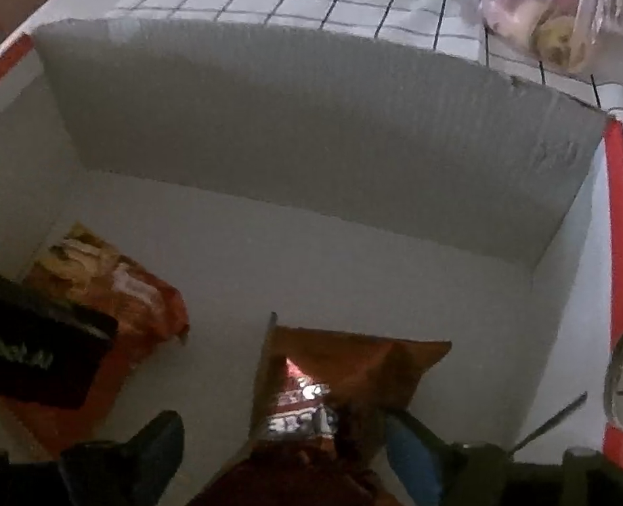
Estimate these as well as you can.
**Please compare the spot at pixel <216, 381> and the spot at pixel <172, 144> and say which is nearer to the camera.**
spot at pixel <216, 381>

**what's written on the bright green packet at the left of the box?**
the packet on the left isn't green, it's mostly orange-red.

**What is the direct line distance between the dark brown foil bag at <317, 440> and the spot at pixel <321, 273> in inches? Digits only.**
4.3

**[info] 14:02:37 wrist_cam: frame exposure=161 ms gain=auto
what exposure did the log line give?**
161 ms

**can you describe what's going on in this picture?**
the camera looks down into an open cardboard box with a pale inside, holding a couple of shiny snack-style packets and a black item at the left. dark gripper parts show along the bottom edge. behind the box there's a white cloth with dark grid lines and a clear plastic bag of something.

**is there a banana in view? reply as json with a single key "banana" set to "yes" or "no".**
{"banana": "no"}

